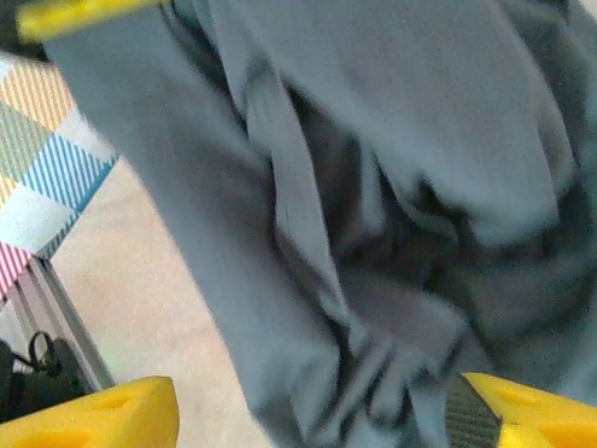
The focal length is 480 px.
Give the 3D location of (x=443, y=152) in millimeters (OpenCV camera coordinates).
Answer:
(57, -28, 184)

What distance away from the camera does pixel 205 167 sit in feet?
0.652

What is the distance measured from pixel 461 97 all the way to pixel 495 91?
15mm

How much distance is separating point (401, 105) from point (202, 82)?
7.6cm

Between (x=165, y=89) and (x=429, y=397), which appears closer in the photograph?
(x=165, y=89)

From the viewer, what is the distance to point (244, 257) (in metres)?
0.217

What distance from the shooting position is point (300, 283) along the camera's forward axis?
23.8 cm

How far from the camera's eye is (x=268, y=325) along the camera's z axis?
9.20 inches

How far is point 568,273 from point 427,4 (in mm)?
161

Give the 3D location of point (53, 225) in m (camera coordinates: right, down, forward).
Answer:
(-0.370, 0.002, 0.716)

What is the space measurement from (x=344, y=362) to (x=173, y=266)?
278 millimetres

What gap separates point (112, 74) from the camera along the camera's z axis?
17.8 cm

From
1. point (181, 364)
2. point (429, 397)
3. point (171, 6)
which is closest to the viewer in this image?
point (171, 6)

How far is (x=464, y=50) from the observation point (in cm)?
17.5

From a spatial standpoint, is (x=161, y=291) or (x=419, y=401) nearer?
(x=419, y=401)

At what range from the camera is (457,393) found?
0.285 ft

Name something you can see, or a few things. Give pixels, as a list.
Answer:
- wrinkled t-shirt (407,208)

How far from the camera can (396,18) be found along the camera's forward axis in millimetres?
167
